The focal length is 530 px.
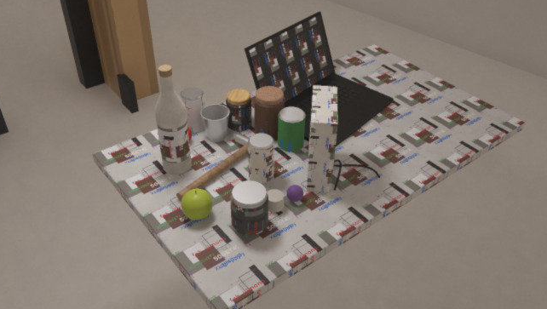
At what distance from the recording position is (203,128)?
1548 millimetres

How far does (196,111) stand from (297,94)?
0.36 metres

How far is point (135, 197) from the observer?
1.34 m

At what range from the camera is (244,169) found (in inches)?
56.04

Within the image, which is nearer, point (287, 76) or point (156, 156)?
point (156, 156)

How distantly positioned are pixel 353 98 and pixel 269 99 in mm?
365

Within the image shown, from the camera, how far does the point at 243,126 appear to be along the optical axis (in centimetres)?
154.1

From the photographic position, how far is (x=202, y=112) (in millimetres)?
1493

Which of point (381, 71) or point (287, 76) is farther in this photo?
point (381, 71)

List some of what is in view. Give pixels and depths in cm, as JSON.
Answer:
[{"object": "can", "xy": [261, 157], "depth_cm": 132.0}, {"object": "bottle", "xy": [172, 126], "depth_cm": 130.6}, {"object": "hammer", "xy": [218, 167], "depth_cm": 139.2}, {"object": "jar", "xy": [238, 110], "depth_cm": 150.3}]

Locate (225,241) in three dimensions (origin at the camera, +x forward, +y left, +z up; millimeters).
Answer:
(1226, 111, -200)

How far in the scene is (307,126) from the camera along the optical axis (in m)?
1.56

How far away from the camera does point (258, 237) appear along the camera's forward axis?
1.24m

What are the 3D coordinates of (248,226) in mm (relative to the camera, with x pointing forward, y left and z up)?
(1214, 58, -163)

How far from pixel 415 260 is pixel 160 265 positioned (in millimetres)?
1086

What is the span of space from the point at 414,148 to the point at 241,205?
0.59m

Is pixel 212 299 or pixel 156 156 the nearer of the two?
pixel 212 299

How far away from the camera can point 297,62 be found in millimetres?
1668
